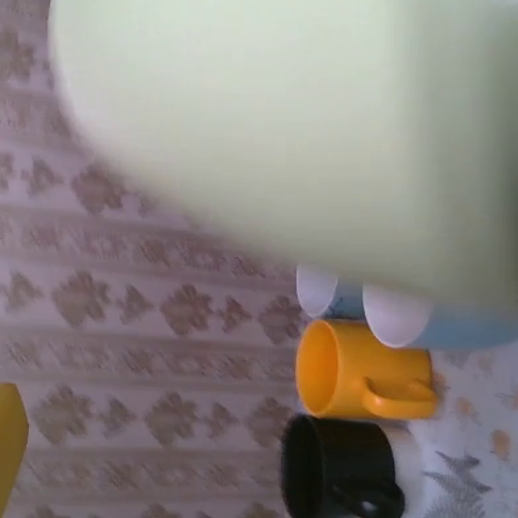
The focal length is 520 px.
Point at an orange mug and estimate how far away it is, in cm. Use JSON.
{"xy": [351, 376], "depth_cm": 40.6}
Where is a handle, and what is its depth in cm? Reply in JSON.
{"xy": [421, 402], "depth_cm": 38.8}
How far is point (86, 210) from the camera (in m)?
0.65
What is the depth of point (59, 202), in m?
0.64
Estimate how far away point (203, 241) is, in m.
0.70
